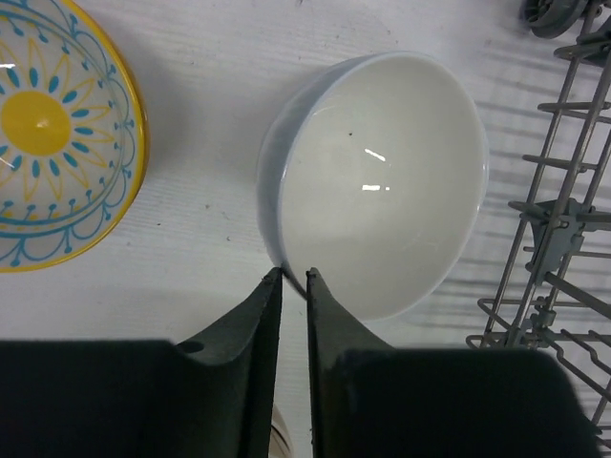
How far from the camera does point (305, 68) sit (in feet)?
0.715

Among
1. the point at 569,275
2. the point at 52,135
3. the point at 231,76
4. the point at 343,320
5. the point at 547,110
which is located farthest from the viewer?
the point at 569,275

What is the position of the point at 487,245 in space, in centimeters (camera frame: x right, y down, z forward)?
(13.3, 1.0, 28.0)

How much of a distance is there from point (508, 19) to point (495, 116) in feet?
0.189

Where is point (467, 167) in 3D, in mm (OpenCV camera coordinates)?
(74, -31, 175)

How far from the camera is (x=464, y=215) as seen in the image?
18.0 cm

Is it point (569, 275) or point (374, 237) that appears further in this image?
point (569, 275)

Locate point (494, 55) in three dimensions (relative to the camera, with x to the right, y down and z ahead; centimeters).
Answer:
(11.5, -11.1, 23.3)

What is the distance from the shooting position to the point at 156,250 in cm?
24.0

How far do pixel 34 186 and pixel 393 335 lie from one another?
0.255 m

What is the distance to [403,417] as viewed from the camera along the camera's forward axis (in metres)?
0.031

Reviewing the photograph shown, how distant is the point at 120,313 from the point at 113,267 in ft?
0.112

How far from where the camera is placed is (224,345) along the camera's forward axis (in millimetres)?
73

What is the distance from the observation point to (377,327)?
288 mm

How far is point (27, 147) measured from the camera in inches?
7.37

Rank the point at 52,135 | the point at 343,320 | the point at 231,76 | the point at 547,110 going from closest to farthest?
the point at 343,320
the point at 52,135
the point at 231,76
the point at 547,110

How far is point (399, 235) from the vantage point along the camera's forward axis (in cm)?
19.4

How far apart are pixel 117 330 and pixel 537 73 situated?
0.330 m

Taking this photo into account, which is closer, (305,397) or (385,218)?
(385,218)

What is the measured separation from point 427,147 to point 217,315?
179 millimetres

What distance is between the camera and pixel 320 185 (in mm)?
198

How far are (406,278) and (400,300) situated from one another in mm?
12

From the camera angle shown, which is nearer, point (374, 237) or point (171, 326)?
point (374, 237)
